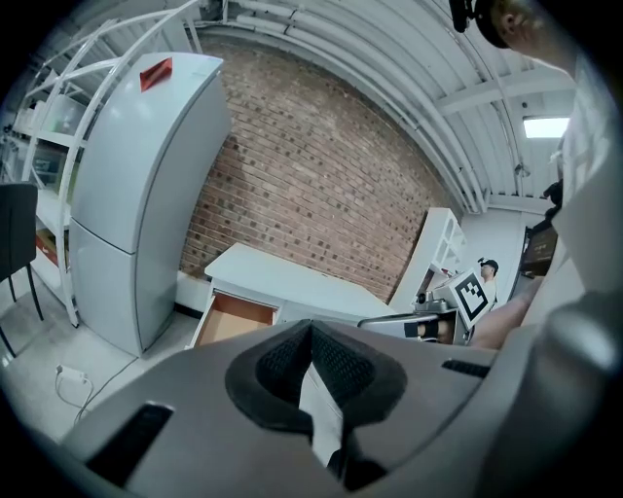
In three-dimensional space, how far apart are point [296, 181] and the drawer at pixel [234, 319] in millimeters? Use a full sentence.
The real-world distance between point [296, 181] and the drawer at pixel [234, 319] is approximately 1015 mm.
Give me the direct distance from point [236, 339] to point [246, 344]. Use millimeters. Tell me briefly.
Point [236, 339] and point [246, 344] sit about 9 mm from each other.
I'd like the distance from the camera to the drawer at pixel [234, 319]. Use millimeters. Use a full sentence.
From the lens, the drawer at pixel [234, 319] is about 621 mm away.
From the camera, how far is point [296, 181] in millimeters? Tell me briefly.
The camera is separated from point [296, 181] by 1077 mm.
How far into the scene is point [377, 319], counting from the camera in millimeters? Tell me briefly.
The scene depth at point [377, 319] is 192 mm.
